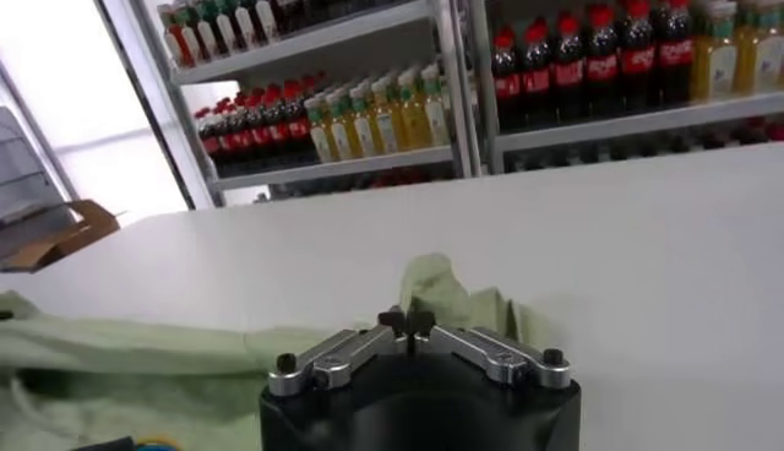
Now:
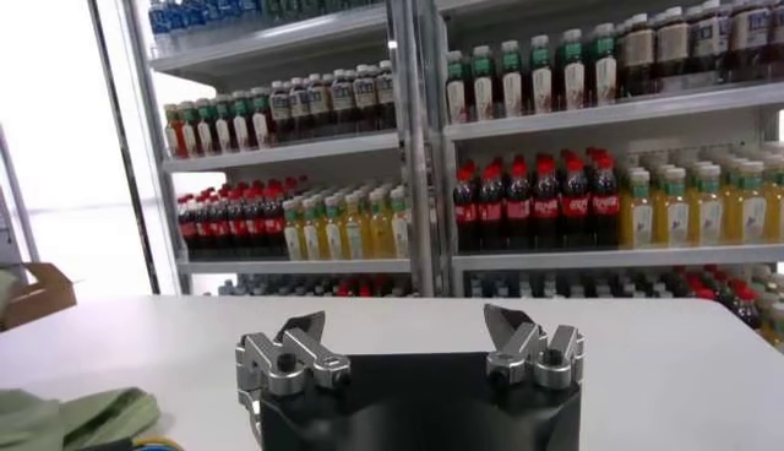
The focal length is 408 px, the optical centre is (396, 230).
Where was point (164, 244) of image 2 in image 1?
[191, 165]
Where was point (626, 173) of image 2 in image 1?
[704, 9]
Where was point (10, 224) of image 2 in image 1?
[42, 167]
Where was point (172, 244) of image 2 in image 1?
[198, 164]
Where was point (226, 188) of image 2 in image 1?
[241, 96]
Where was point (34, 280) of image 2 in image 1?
[80, 217]
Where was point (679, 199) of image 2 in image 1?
[772, 32]
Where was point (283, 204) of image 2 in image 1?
[305, 103]
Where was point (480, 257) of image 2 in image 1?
[523, 135]
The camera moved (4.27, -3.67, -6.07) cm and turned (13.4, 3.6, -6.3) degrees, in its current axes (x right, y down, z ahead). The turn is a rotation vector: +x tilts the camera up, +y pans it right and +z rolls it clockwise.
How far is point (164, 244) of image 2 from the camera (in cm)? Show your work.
In image 1: (191, 165)
Lens distortion: small
Corrected for the turn = (191, 165) rotated by (-13.4, -3.6, 6.3) degrees = (165, 236)
Parallax in y = 236 - 244 = -8 px, too small to triangulate
Estimated depth ≈ 229.7 cm
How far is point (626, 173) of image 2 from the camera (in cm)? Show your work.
In image 1: (704, 9)
Lens distortion: small
Corrected for the turn = (704, 9) rotated by (-13.4, -3.6, 6.3) degrees = (658, 155)
Parallax in x = 658 - 626 = 32 px
Pixels from centre = 658 - 396 = 262 px
Depth = (focal length · move right - pixels from centre · move ahead) / parallax = (408 · 4.27 - 262 · (-6.07)) / 32 = (1742.16 - (-1590.34)) / 32 = 3332.5 / 32 = 104.1 cm
